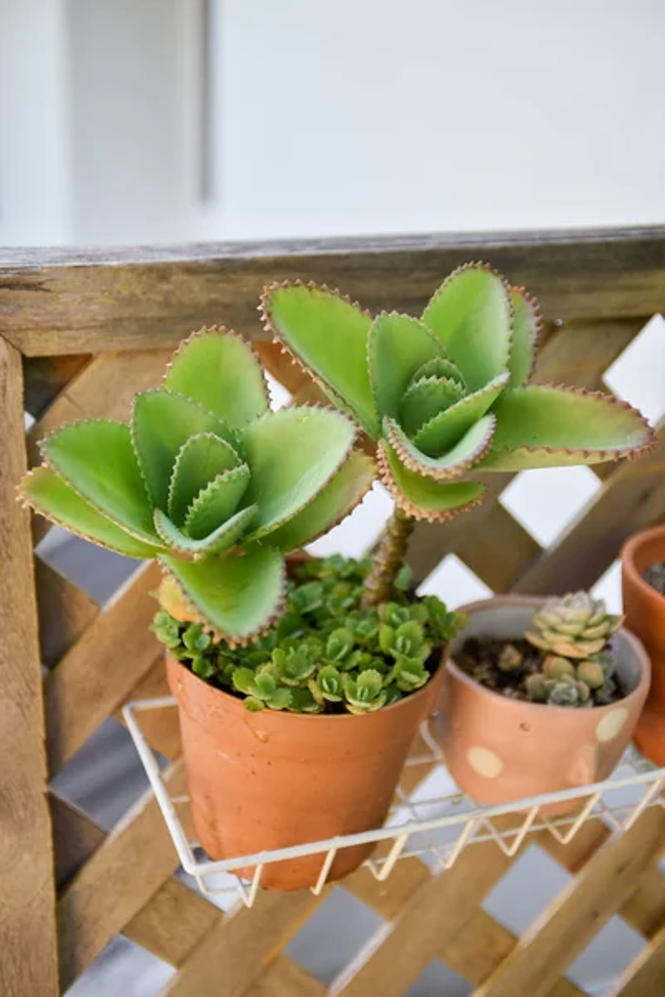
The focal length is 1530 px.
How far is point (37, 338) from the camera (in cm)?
71.3
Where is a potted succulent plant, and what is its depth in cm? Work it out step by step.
Position in the image: (276, 489)
Edges: (201, 843), (461, 270)
Size in the image = sqrt((461 - 201)^2 + (843 - 270)^2) = 629 px
True size ≈ 26.6 cm
Distance from the camera = focal length * true size / size in the image = 1530 * 26.6 / 629 = 64.7 cm
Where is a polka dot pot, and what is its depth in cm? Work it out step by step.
Position in the image: (532, 730)
Edges: (438, 721), (637, 718)
Size in the image = sqrt((637 - 438)^2 + (721 - 718)^2) = 199 px
True size ≈ 9.8 cm
Distance from the camera = focal length * true size / size in the image = 1530 * 9.8 / 199 = 75.3 cm
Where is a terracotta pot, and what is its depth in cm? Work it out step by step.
Position in the image: (290, 773)
Edges: (187, 773), (399, 773)
Size in the image = 399 - 187 = 212 px
True size ≈ 9.7 cm
Distance from the camera = focal length * true size / size in the image = 1530 * 9.7 / 212 = 70.0 cm
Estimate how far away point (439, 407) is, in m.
0.636
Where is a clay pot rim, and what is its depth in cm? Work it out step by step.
Position in the image: (323, 715)
Edges: (167, 655), (423, 695)
Size in the image = sqrt((423 - 167)^2 + (695 - 655)^2) = 259 px
True size ≈ 12.0 cm
Distance from the camera = focal length * true size / size in the image = 1530 * 12.0 / 259 = 70.9 cm
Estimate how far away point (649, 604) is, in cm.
80.2
